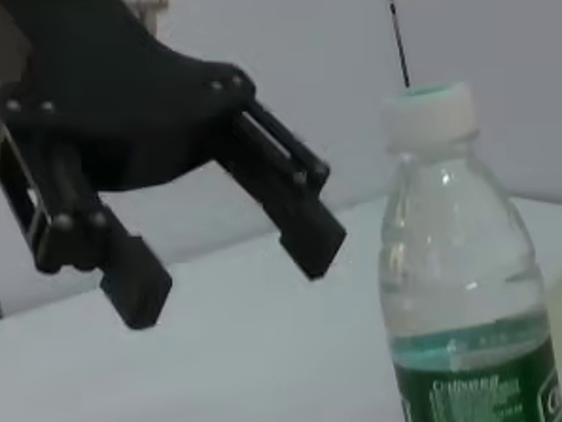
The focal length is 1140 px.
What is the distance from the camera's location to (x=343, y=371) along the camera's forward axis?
646 millimetres

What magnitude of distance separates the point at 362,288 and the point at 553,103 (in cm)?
22.9

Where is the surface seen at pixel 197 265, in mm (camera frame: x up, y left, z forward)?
(-46, 69, 952)

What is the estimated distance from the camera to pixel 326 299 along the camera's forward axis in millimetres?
785

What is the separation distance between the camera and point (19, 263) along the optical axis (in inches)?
36.69

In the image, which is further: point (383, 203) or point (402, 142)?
point (383, 203)

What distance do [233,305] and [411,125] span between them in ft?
1.454

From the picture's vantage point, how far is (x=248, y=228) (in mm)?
1006

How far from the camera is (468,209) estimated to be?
1.304 ft

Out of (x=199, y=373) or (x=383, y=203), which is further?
(x=383, y=203)

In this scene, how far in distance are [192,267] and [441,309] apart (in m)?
0.567

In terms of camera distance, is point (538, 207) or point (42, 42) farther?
point (538, 207)

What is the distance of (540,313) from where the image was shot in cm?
40.5

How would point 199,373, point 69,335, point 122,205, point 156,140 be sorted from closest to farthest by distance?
point 156,140, point 199,373, point 69,335, point 122,205

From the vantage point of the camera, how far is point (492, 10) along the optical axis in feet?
3.014

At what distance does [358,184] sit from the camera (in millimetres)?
1046

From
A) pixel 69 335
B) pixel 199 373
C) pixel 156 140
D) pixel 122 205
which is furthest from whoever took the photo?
pixel 122 205

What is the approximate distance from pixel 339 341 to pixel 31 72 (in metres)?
0.374

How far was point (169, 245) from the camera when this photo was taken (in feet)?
3.212

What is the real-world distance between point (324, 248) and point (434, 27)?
650 mm

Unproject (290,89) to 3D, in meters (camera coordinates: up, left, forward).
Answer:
(0.106, -0.008, 1.003)

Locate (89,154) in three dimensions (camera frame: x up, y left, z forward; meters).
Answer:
(0.018, 0.059, 0.359)

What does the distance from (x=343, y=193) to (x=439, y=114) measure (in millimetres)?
653
